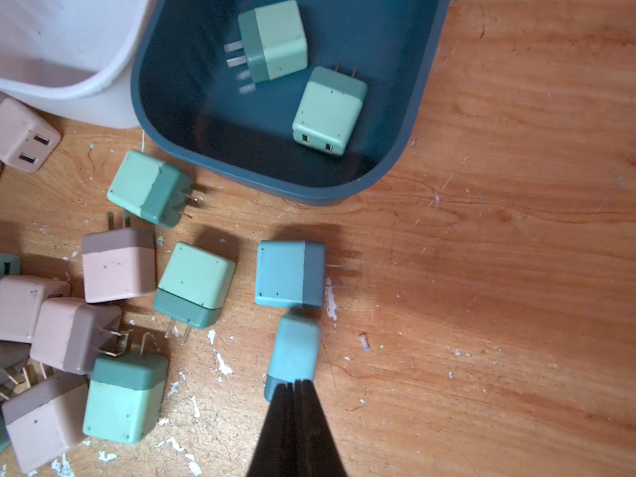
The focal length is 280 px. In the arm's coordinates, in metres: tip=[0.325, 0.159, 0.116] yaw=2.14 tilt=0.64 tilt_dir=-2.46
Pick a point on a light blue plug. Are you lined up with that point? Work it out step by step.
Light blue plug: at (295, 350)
Spot straight below the gripper: (304, 351)
Gap right in the picture ≈ -0.006 m
Gap up in the picture ≈ 0.000 m
Picture right, in the arm's axes = (cos(yaw), sin(yaw)) = (cos(2.14), sin(2.14)) = (-0.539, 0.842)
Picture up, in the arm's axes = (-sin(yaw), cos(yaw)) = (-0.842, -0.539)
Move = gap right × picture right + gap up × picture up = -0.006 × (-0.539, 0.842) + 0.000 × (-0.842, -0.539) = (0.003, -0.005) m
Goal = tip + move = (0.325, 0.159) + (0.003, -0.005) = (0.328, 0.154) m
Length of the move = √(0.003² + (-0.005)²) = 0.006 m
Lined up (within 0.02 m)? 0.006 < 0.02, so yes
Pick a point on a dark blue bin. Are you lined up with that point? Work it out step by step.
Dark blue bin: at (221, 128)
Spot straight below the gripper: (304, 351)
Gap right in the picture ≈ -0.068 m
Gap up in the picture ≈ 0.153 m
Picture right, in the arm's axes = (cos(yaw), sin(yaw)) = (cos(2.14), sin(2.14)) = (-0.539, 0.842)
Picture up, in the arm's axes = (-sin(yaw), cos(yaw)) = (-0.842, -0.539)
Move = gap right × picture right + gap up × picture up = -0.068 × (-0.539, 0.842) + 0.153 × (-0.842, -0.539) = (-0.092, -0.140) m
Goal = tip + move = (0.325, 0.159) + (-0.092, -0.140) = (0.233, 0.019) m
Length of the move = √((-0.092)² + (-0.140)²) = 0.168 m
Lined up (within 0.02 m)? 0.168 ≥ 0.02, so no
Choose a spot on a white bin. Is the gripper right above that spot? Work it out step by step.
White bin: at (52, 52)
Spot straight below the gripper: (304, 351)
Gap right in the picture ≈ -0.229 m
Gap up in the picture ≈ 0.227 m
Picture right, in the arm's axes = (cos(yaw), sin(yaw)) = (cos(2.14), sin(2.14)) = (-0.539, 0.842)
Picture up, in the arm's axes = (-sin(yaw), cos(yaw)) = (-0.842, -0.539)
Move = gap right × picture right + gap up × picture up = -0.229 × (-0.539, 0.842) + 0.227 × (-0.842, -0.539) = (-0.068, -0.315) m
Goal = tip + move = (0.325, 0.159) + (-0.068, -0.315) = (0.257, -0.156) m
Length of the move = √((-0.068)² + (-0.315)²) = 0.322 m
Lined up (within 0.02 m)? 0.322 ≥ 0.02, so no
